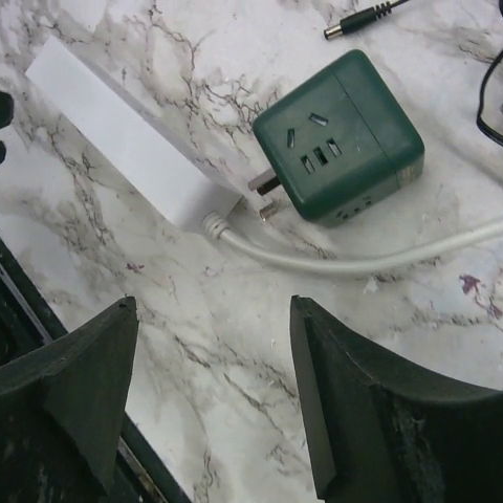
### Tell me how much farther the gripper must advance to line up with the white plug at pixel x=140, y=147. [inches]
4.2 inches

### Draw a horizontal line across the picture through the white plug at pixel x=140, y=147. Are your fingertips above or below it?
Below

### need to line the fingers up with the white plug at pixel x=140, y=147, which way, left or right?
Left

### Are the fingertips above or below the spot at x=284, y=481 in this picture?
Above

